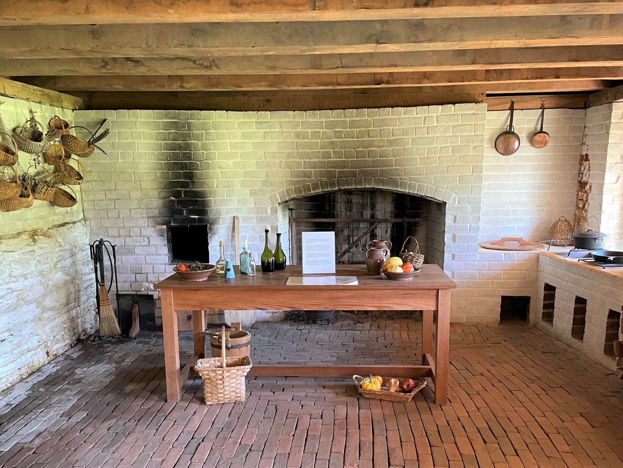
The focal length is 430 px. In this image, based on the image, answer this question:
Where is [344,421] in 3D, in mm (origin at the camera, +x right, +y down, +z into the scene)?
(240, 1351, 3074)

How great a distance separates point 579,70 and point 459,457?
137 inches

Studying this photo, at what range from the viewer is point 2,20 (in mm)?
2332

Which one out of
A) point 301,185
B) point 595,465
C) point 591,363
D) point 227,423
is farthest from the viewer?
point 301,185

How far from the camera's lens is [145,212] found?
16.5 feet

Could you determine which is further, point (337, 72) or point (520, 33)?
point (337, 72)

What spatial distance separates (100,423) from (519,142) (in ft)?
16.9

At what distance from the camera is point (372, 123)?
190 inches

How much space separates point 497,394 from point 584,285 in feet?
5.16

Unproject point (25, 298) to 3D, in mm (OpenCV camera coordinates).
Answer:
(-2611, 586, 3981)

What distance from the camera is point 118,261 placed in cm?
513

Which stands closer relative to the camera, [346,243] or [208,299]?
[208,299]

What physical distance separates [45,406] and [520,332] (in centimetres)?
468

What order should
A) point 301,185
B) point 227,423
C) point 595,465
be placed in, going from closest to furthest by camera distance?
point 595,465, point 227,423, point 301,185

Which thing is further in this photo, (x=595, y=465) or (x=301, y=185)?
(x=301, y=185)

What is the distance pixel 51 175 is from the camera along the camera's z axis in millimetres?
4447

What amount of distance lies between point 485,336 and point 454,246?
106 centimetres

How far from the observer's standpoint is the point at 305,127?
487 cm

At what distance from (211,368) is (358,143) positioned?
290cm

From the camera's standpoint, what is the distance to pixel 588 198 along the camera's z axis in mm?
4948

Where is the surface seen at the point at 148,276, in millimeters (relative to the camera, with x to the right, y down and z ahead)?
(-1929, 508, 5135)

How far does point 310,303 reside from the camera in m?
3.24

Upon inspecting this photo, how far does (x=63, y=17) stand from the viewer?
7.52 feet
